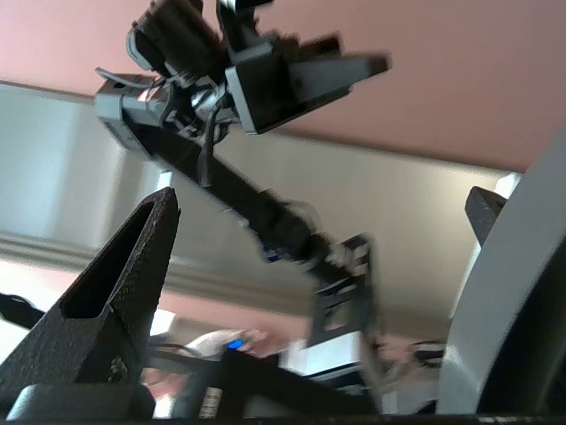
- direct distance the point at (x=476, y=92)–the point at (x=99, y=226) (m): 1.17
- the point at (x=164, y=51)–the point at (x=113, y=166) distance (m): 0.98
- the point at (x=113, y=166)-the point at (x=164, y=51) closer to camera: point at (x=164, y=51)
- the point at (x=476, y=92) depth from viewpoint (m): 0.64
- shallower of the point at (x=235, y=291) and the point at (x=538, y=113): point at (x=538, y=113)
- distance from camera to the point at (x=445, y=225) (m): 1.26
